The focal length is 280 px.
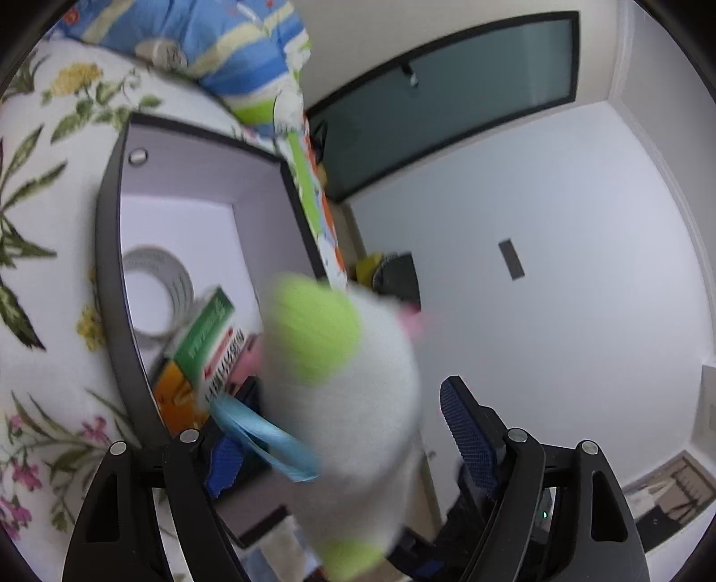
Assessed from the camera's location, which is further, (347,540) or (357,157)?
(357,157)

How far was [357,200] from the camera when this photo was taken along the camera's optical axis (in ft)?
6.67

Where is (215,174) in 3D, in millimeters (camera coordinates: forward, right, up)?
(262, -163, 151)

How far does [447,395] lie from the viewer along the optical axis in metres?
0.10

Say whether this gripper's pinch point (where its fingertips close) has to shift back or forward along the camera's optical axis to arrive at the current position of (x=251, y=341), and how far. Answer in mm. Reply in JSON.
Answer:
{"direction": "forward", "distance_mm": 135}

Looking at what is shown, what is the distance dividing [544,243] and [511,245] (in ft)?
0.76

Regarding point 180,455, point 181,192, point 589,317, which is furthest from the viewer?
point 589,317

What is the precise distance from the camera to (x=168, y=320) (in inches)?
8.84

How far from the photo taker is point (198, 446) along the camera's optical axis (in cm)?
6.6

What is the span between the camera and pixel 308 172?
601 millimetres

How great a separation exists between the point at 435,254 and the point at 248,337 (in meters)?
1.64

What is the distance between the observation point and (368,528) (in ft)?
0.29

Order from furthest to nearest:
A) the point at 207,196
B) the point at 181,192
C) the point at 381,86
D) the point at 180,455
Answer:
the point at 381,86
the point at 207,196
the point at 181,192
the point at 180,455

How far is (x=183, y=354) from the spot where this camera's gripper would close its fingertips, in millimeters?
154

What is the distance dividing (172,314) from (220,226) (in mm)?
143

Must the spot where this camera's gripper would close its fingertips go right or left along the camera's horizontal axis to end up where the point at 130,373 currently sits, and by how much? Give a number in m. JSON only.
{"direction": "left", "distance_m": 0.137}

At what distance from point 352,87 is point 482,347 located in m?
1.64

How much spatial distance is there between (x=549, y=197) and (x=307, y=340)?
1923 millimetres

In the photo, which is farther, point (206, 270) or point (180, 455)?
point (206, 270)

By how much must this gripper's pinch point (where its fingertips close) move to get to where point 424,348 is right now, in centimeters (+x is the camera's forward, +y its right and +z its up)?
(162.1, 45.0, -24.8)

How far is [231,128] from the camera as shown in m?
0.39

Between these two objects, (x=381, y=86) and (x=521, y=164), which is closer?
(x=381, y=86)

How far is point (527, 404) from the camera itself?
1410mm

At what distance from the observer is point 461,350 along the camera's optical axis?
5.379 feet

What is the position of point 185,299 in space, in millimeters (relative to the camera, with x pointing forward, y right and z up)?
(220, -158, 5)

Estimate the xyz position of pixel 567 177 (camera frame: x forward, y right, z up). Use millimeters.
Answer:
(1273, 1398, 850)

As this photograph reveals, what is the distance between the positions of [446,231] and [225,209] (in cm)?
161.1
